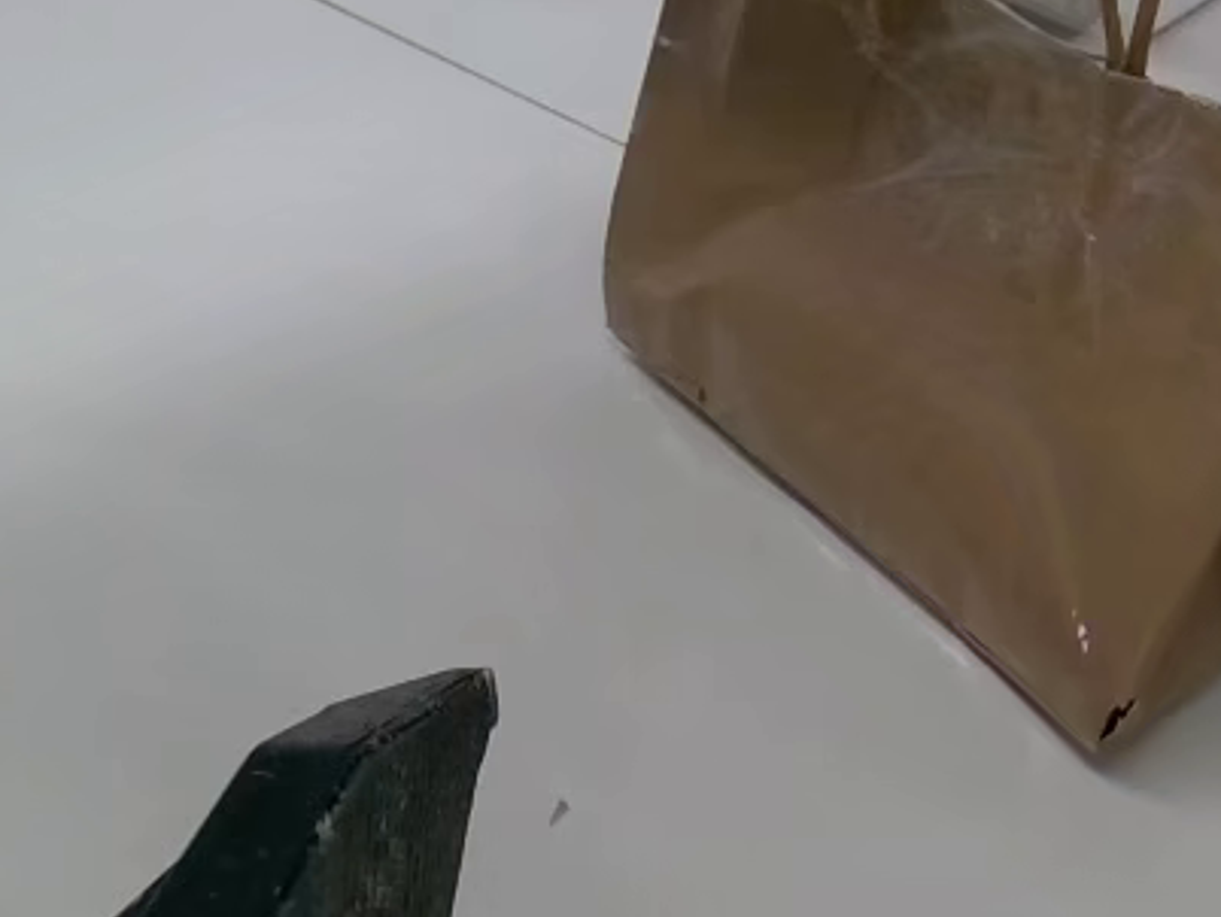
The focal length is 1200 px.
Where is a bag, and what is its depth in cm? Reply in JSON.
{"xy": [1073, 344], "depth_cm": 24.8}
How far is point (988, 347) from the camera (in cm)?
26.4
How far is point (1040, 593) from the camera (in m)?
0.263
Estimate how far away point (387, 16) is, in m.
0.511
